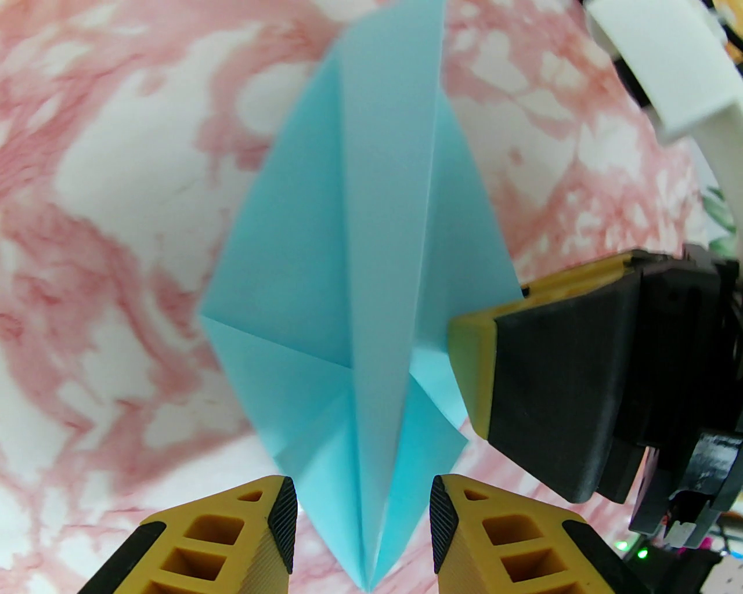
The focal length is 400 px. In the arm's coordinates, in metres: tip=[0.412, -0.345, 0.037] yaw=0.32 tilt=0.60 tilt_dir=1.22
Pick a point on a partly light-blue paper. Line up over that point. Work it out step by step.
Partly light-blue paper: pixel (364, 238)
Going straight down, the gripper lands at: (303, 442)
Gap right in the picture: about 0.018 m
Gap up in the picture: about 0.064 m
Picture right, in the arm's axes = (cos(yaw), sin(yaw)) = (cos(0.32), sin(0.32)) = (0.949, 0.315)
Picture up, in the arm's axes = (-sin(yaw), cos(yaw)) = (-0.315, 0.949)
Move = gap right * picture right + gap up * picture up = 0.018 * (0.949, 0.315) + 0.064 * (-0.315, 0.949) = (-0.003, 0.066) m
New position = tip + move = (0.412, -0.345) + (-0.003, 0.066) = (0.409, -0.279) m
Length of the move = sqrt((-0.003)^2 + 0.066^2) = 0.066 m
Lined up already (within 0.02 m)? 0.066 >= 0.02, so no
